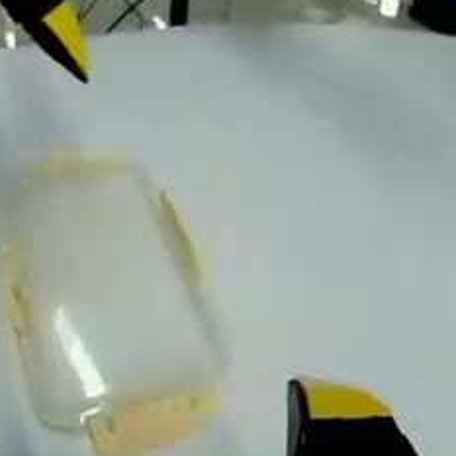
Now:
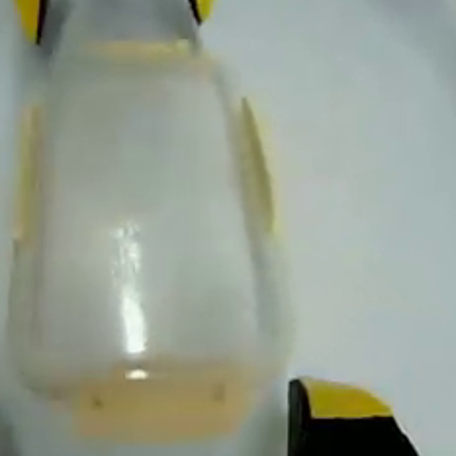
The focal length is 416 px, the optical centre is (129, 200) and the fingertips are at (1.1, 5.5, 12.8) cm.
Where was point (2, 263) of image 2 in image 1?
[7, 347]
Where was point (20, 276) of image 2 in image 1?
[27, 353]
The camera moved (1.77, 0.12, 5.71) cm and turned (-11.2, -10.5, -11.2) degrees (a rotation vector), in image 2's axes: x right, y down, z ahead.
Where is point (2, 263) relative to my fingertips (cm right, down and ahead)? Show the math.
In image 1: (7, 347)
Lens distortion: too large to triangulate
Depth ≈ 16.8 cm
Right of the camera ≈ -5.3 cm
Down from the camera ≈ 2.7 cm
Offset = (right, down, depth) − fingertips = (-5.3, 2.7, 16.8) − (1.1, 5.5, 12.8) = (-6.4, -2.8, 4.0) cm
Would closing now pinch that exact spot? no
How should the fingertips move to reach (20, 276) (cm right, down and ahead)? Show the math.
In image 1: (27, 353)
Lens distortion: too large to triangulate
Depth ≈ 16.5 cm
Right of the camera ≈ -4.5 cm
Down from the camera ≈ 3.2 cm
Offset = (right, down, depth) − fingertips = (-4.5, 3.2, 16.5) − (1.1, 5.5, 12.8) = (-5.6, -2.3, 3.7) cm
Would closing now pinch that exact spot? no
